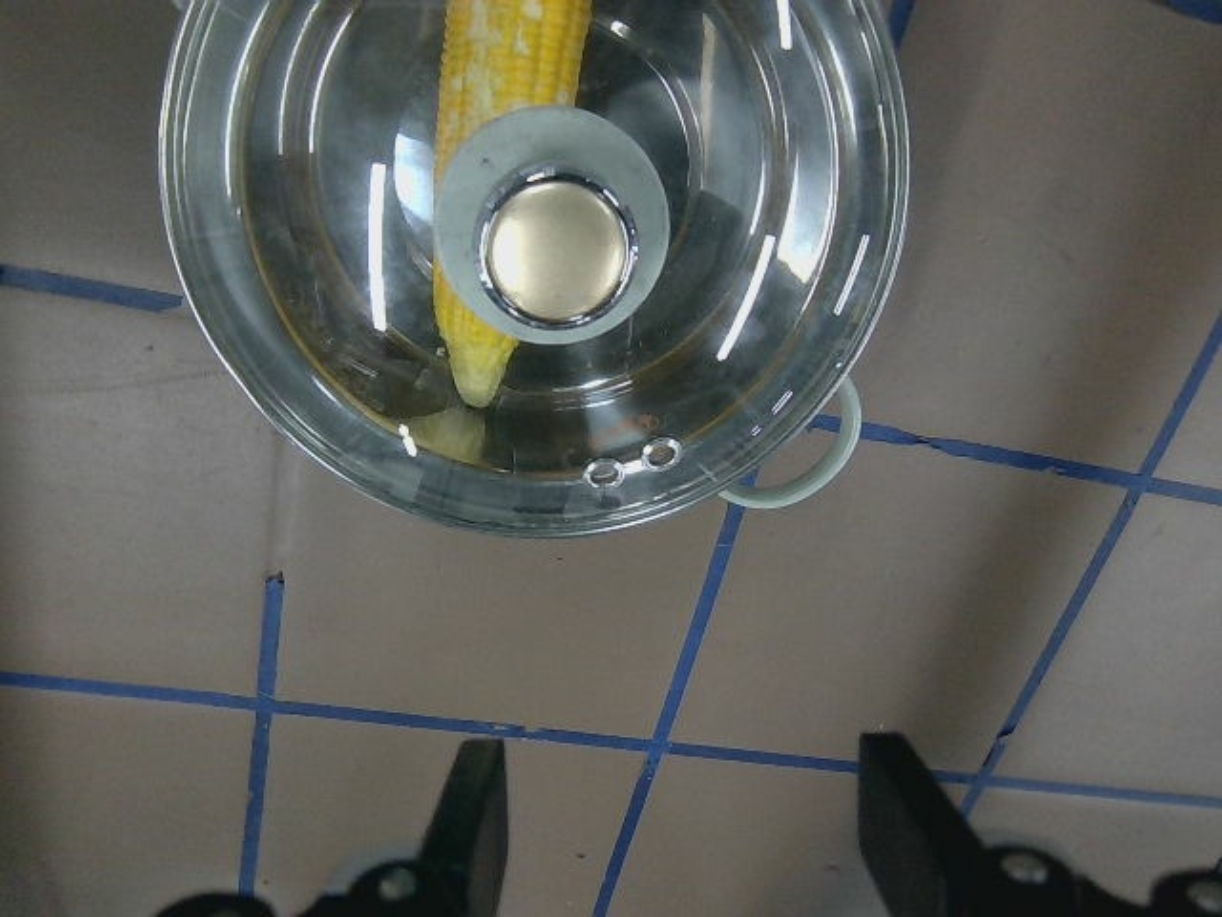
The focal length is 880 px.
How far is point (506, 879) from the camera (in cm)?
60.8
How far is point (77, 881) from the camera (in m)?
0.565
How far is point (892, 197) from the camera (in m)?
0.299
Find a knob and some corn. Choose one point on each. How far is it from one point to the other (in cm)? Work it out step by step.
Knob: pixel (558, 249), depth: about 23.5 cm
Corn: pixel (510, 67), depth: about 30.5 cm
Offset in the image plane: about 8.2 cm
Depth offset = 30.5 - 23.5 = 7.0 cm
Distance = sqrt(offset in the image plane^2 + depth offset^2) = sqrt(8.2^2 + 7.0^2) = 10.8 cm
